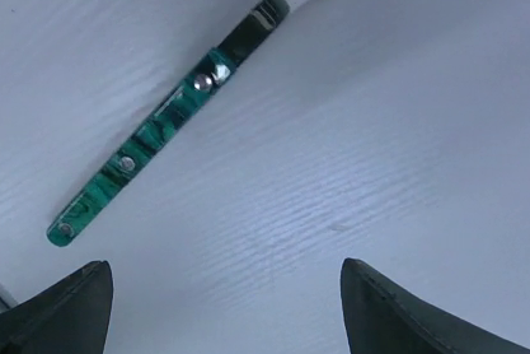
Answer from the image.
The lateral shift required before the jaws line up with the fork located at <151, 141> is 3 centimeters to the left.
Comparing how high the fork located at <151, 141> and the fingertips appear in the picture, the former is higher.
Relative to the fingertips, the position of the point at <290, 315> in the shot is lower.
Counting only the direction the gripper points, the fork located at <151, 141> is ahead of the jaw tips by 6 centimeters.
